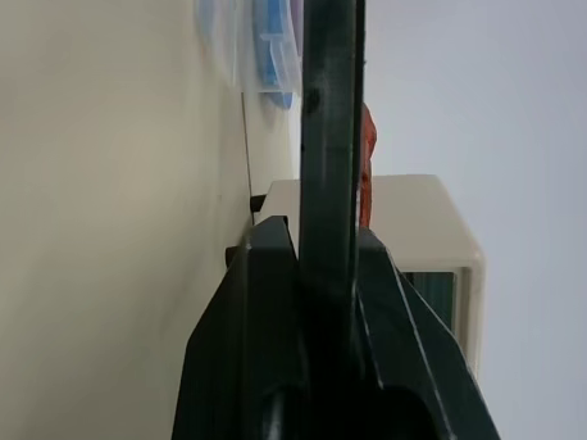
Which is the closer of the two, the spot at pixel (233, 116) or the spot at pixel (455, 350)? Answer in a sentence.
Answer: Comparing the spot at pixel (233, 116) with the spot at pixel (455, 350), the nearer to the camera is the spot at pixel (455, 350).
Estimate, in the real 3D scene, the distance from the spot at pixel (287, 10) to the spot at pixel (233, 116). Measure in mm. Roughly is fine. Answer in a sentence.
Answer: The distance separating the spot at pixel (287, 10) and the spot at pixel (233, 116) is roughly 88 millimetres.
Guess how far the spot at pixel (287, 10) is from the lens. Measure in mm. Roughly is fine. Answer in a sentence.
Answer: From where the picture was taken, the spot at pixel (287, 10) is about 344 millimetres away.
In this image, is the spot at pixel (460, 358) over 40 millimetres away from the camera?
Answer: yes
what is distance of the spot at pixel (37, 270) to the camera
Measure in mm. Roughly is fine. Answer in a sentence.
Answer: Relative to the camera, the spot at pixel (37, 270) sits at a depth of 127 millimetres.
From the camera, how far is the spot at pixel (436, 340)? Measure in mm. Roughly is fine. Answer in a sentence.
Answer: The range from the camera to the spot at pixel (436, 340) is 66 millimetres.
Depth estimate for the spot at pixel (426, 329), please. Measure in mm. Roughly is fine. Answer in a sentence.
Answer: From the viewpoint of this photo, the spot at pixel (426, 329) is 67 millimetres away.
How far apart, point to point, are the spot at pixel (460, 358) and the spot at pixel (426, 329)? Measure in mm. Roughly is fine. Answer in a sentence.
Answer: Taking depth into account, the spot at pixel (460, 358) and the spot at pixel (426, 329) are 5 millimetres apart.
